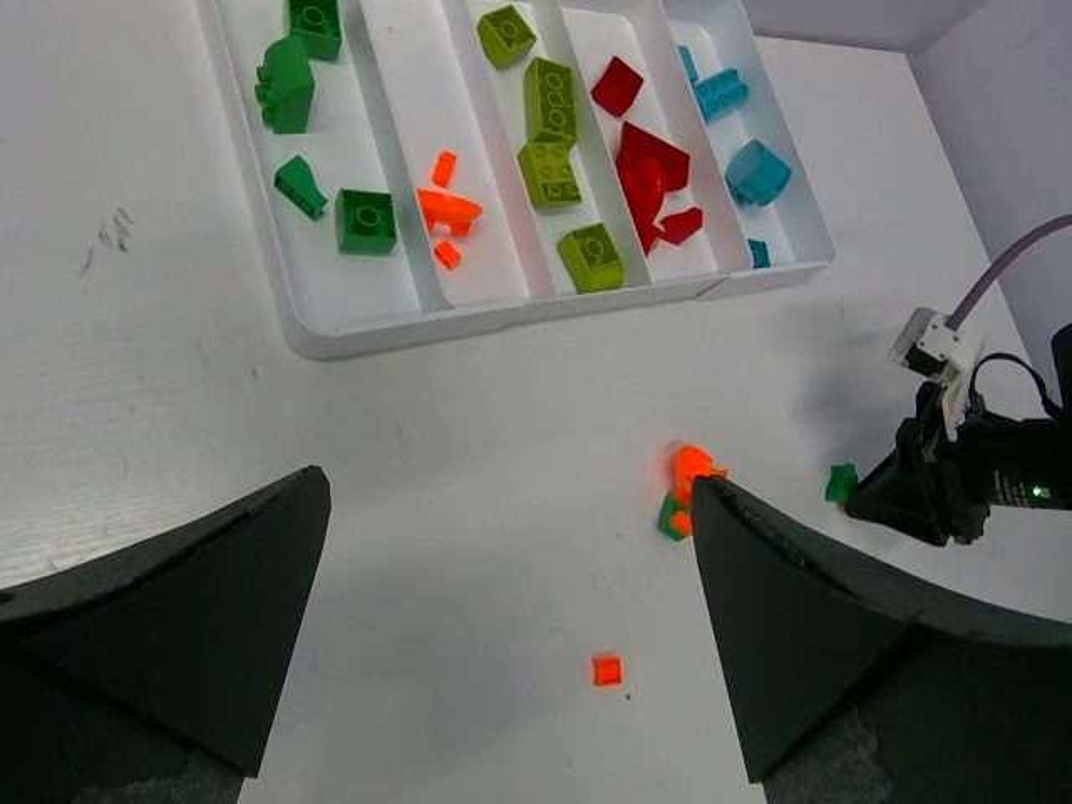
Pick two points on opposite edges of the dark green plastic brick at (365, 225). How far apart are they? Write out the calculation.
Real size ≈ 3.8 cm
Edges: (365, 191), (365, 253)
Apparent size = 253 - 191 = 62 px
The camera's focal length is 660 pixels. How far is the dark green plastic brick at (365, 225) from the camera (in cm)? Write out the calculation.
Depth = focal length · real size / apparent size = 660 · 3.8 / 62 = 40.5 cm
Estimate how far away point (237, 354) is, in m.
0.36
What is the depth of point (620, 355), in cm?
47.9
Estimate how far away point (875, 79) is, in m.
0.73
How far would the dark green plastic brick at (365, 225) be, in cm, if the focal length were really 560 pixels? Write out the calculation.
Depth = focal length · real size / apparent size = 560 · 3.8 / 62 = 34.3 cm
